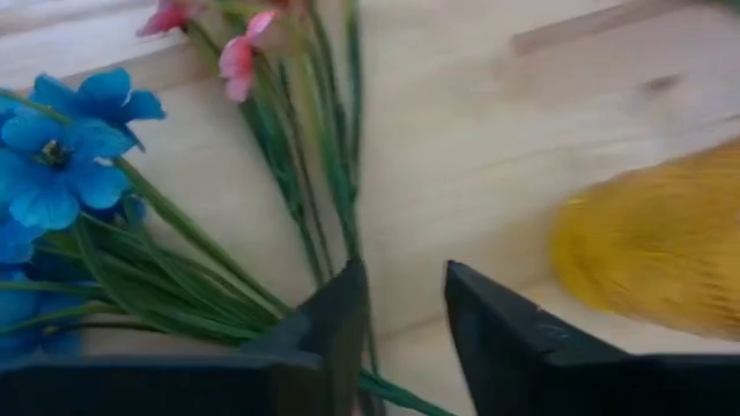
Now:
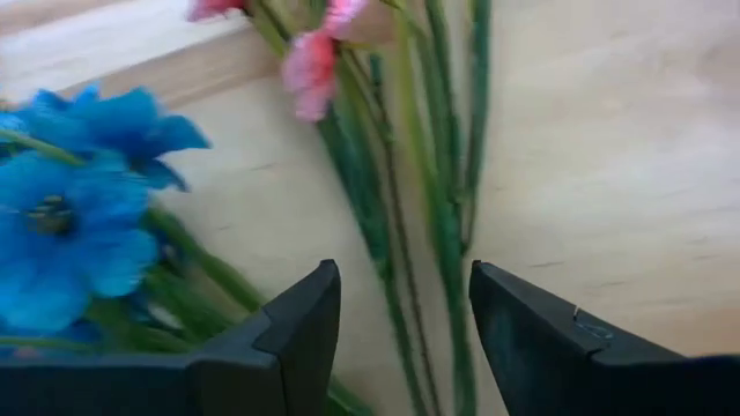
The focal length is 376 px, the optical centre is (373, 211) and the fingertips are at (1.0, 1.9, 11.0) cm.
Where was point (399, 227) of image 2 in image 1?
[306, 184]
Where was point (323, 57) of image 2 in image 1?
[244, 55]
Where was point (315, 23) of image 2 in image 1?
[237, 35]
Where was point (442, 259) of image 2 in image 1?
[338, 203]
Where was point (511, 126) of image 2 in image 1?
[380, 112]
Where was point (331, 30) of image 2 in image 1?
[248, 38]
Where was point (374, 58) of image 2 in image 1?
[280, 67]
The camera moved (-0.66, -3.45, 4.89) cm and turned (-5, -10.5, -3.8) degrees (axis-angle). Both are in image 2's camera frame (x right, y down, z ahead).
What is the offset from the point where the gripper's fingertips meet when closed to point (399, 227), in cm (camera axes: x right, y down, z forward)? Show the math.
In image 1: (306, 184)
Lens distortion: small
Without the rotation = (306, 184) rotated by (5, 10.5, 3.8) degrees = (378, 149)
Parallax in y = 149 - 227 = -78 px
Pixels from centre = 149 - 211 = -62 px
Depth = (focal length × move down - pixels from centre × move ahead) / parallax = (376 × (-3.45) - (-62) × 4.89) / (-78) = (-1297.2 - (-303.18)) / (-78) = -994.02 / (-78) = 12.7 cm
Right of the camera = (x - centre x) × depth / focal length = (399 - 373) × 12.7 / 376 = 0.9 cm
Down from the camera = (y - centre y) × depth / focal length = (227 - 211) × 12.7 / 376 = 0.5 cm
From the fingertips = (right, down, depth) - fingertips = (0.9, 0.5, 12.7) - (1.0, 1.9, 11.0) = (-0.1, -1.4, 1.7) cm
Is that point where the fingertips would close? no
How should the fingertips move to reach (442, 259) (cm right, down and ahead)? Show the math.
In image 1: (338, 203)
Lens distortion: small
Without the rotation = (338, 203) rotated by (5, 10.5, 3.8) degrees = (409, 170)
Parallax in y = 170 - 259 = -89 px
Pixels from centre = 170 - 211 = -41 px
Depth = (focal length × move down - pixels from centre × move ahead) / parallax = (376 × (-3.45) - (-41) × 4.89) / (-89) = (-1297.2 - (-200.49)) / (-89) = -1096.71 / (-89) = 12.3 cm
Right of the camera = (x - centre x) × depth / focal length = (442 - 373) × 12.3 / 376 = 2.3 cm
Down from the camera = (y - centre y) × depth / focal length = (259 - 211) × 12.3 / 376 = 1.6 cm
From the fingertips = (right, down, depth) - fingertips = (2.3, 1.6, 12.3) - (1.0, 1.9, 11.0) = (1.3, -0.3, 1.3) cm
Is that point where the fingertips would close? maybe
